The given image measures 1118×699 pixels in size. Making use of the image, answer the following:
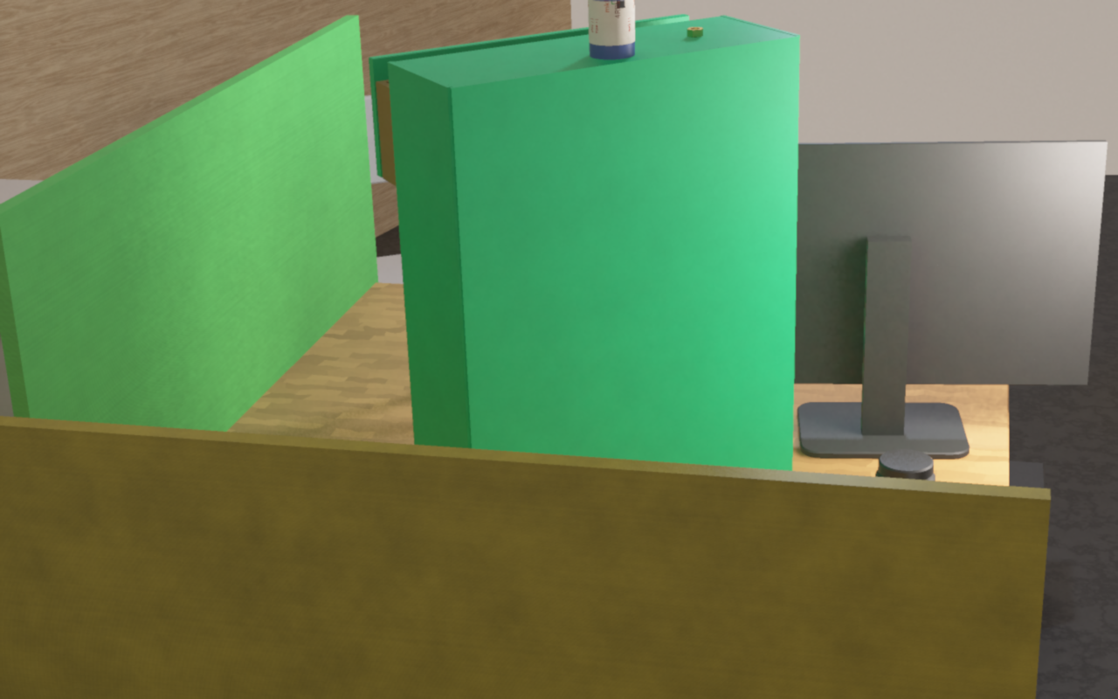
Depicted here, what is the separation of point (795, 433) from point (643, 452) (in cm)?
42.1

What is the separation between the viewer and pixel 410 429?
240.9 centimetres

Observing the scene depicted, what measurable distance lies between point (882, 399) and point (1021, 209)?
0.304 meters

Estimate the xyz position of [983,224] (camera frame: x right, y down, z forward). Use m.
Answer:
(0.543, -0.159, 2.223)

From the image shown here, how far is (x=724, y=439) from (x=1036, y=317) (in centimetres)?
49.9

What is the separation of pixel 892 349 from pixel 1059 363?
223 mm

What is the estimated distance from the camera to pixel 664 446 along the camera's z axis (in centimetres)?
200.7

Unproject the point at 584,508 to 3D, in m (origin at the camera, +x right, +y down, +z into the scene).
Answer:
(0.022, 0.134, 1.467)

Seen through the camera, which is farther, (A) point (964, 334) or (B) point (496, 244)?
(A) point (964, 334)

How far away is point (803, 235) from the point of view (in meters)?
2.250

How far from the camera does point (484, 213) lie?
5.904 feet

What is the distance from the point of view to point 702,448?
6.679 feet

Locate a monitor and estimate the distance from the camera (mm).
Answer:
(939, 280), 2256 mm

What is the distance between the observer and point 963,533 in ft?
4.577

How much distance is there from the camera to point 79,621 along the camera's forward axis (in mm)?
1638

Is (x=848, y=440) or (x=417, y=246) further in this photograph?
(x=848, y=440)

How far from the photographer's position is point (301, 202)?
2.649m

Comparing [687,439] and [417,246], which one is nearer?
[417,246]
